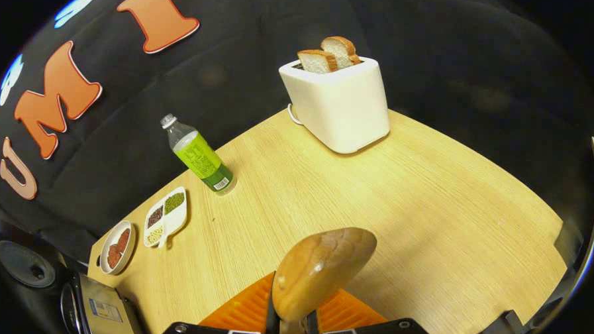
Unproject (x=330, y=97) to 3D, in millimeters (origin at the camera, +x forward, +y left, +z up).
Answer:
(261, -43, 103)

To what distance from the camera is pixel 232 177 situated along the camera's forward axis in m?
0.40

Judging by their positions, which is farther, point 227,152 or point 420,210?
point 227,152

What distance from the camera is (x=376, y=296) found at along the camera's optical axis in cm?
17.1

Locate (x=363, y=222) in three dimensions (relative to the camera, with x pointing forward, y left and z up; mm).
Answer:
(248, -84, -78)

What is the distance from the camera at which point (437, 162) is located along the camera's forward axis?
0.872ft

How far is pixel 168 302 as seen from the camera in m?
0.24

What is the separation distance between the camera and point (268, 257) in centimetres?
26.1

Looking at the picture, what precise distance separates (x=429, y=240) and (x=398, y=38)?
0.58 meters

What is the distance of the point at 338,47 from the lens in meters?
0.27

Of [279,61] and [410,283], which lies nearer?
[410,283]

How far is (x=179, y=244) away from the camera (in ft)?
1.11

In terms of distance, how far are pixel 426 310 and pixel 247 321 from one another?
18.4cm

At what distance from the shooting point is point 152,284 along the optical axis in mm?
284

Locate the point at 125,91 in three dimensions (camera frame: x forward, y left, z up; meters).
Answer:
(0.378, 0.433, 0.232)

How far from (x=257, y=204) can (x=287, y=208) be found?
6.1cm

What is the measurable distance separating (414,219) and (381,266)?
76mm

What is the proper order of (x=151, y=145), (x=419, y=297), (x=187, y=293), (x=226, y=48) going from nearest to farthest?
(x=419, y=297) → (x=187, y=293) → (x=226, y=48) → (x=151, y=145)

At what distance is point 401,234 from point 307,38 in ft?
1.89

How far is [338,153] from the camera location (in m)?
0.36

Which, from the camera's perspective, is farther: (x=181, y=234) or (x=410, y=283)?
(x=181, y=234)

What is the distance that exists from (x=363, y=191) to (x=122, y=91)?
605mm

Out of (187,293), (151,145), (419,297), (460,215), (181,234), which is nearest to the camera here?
(419,297)
